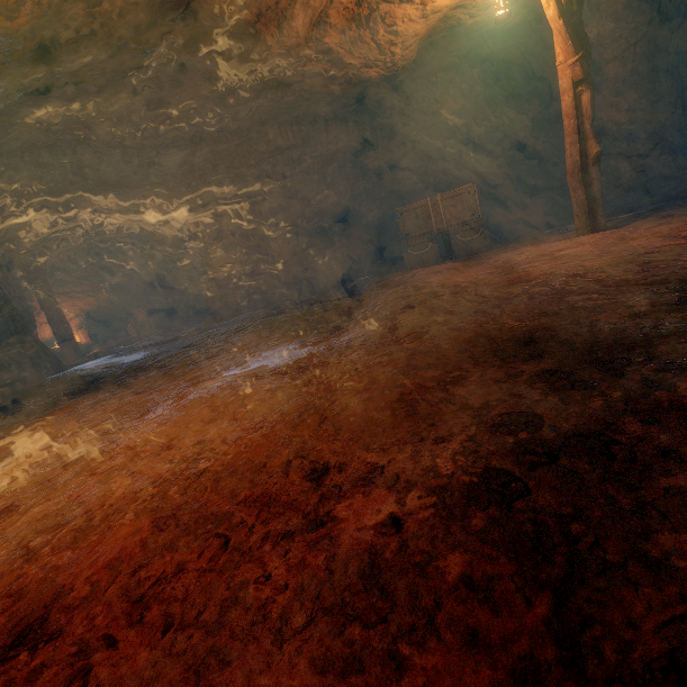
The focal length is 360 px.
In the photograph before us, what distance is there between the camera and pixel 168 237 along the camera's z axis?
529 inches

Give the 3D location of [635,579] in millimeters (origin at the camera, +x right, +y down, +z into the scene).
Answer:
(653, 527, 802)

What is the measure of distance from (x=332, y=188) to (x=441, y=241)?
443 cm

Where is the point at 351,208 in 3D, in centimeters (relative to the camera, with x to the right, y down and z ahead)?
(30, -509, 1365)

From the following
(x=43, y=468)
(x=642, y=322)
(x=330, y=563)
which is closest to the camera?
(x=330, y=563)

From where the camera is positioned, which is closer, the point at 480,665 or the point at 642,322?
the point at 480,665

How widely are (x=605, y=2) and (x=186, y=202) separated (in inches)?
458

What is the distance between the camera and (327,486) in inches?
58.1

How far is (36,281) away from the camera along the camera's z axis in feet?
40.3

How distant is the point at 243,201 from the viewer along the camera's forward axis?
12329mm

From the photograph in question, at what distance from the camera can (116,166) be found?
382 inches

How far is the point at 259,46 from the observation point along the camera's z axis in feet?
20.3

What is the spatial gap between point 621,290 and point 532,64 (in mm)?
10233

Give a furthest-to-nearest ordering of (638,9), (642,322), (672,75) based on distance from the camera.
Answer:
(672,75) > (638,9) > (642,322)

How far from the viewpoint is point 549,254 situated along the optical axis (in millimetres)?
5663

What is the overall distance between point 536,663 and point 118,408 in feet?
13.0

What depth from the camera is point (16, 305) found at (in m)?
10.2

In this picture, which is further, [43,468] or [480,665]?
[43,468]

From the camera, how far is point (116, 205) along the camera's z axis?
11.7 m

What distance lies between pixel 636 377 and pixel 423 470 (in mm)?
1048

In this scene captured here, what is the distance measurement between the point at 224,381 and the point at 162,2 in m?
5.74

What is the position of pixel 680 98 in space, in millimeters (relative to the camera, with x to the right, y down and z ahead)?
(9083, -6595, 9784)

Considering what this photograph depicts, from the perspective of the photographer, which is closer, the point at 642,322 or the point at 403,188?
the point at 642,322
